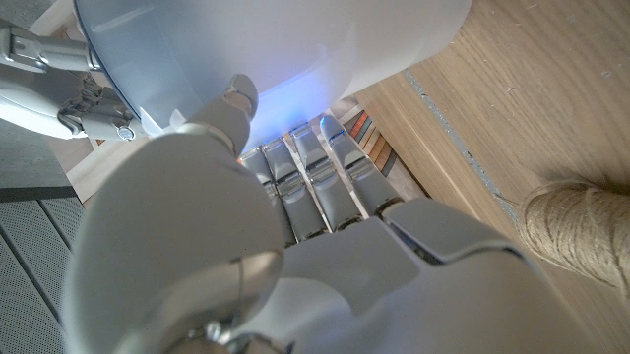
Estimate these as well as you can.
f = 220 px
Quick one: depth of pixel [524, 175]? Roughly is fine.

11 in

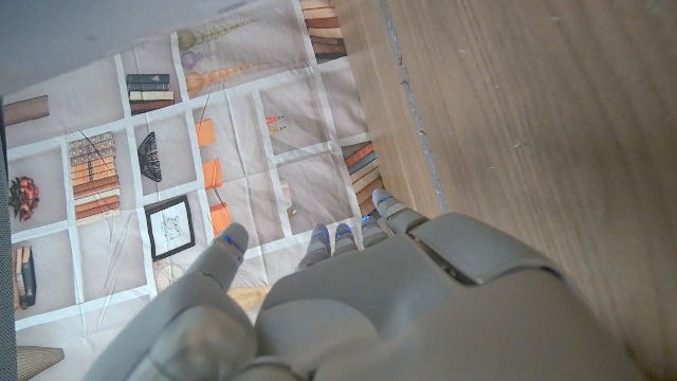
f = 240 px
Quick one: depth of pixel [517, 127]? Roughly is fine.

6 in

